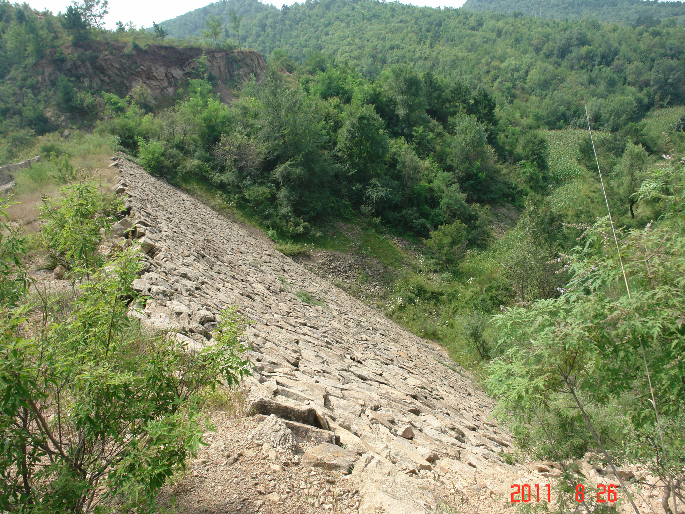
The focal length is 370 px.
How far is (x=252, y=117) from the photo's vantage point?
74.8 feet

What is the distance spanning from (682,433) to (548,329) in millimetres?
1385

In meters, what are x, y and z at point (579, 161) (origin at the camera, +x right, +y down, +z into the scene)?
(26.66, -10.72, 41.53)

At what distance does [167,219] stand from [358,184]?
13.7 meters

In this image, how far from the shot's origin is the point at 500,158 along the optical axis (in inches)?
1452

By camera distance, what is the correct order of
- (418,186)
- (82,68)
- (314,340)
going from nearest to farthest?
(314,340) < (418,186) < (82,68)

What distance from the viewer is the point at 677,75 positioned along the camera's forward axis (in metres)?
63.3

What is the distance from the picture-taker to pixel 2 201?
2.55 meters

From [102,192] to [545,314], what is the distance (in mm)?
11605

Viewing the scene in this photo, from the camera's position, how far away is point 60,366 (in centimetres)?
195

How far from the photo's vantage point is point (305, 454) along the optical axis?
3.25 m

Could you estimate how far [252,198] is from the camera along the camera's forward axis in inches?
741

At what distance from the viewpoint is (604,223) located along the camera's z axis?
3656mm

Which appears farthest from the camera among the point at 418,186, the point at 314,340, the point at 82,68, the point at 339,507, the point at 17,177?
the point at 82,68

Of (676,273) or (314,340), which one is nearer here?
(676,273)

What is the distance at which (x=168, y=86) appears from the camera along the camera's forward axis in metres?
32.0

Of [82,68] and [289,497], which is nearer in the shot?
[289,497]

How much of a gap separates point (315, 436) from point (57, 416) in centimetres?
207

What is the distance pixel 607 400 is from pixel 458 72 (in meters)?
72.2

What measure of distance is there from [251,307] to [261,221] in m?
11.6

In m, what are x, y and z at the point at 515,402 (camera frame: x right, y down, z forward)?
(1.65, 1.38, 3.51)

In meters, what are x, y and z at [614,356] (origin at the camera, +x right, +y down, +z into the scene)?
(2.31, 0.85, 3.13)

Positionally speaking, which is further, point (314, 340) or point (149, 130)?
point (149, 130)
